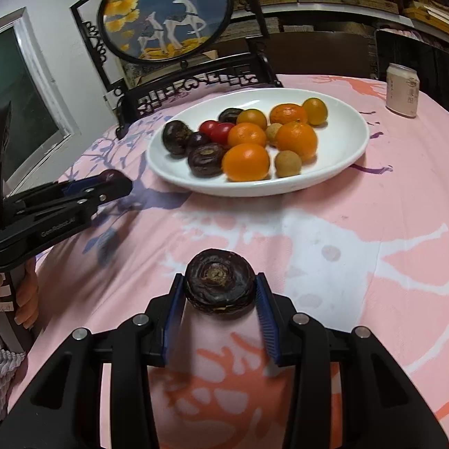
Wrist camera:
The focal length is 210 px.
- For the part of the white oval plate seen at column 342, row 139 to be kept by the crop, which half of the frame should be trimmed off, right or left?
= left
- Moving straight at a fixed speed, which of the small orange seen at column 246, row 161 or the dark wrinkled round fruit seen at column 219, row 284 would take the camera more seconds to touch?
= the small orange
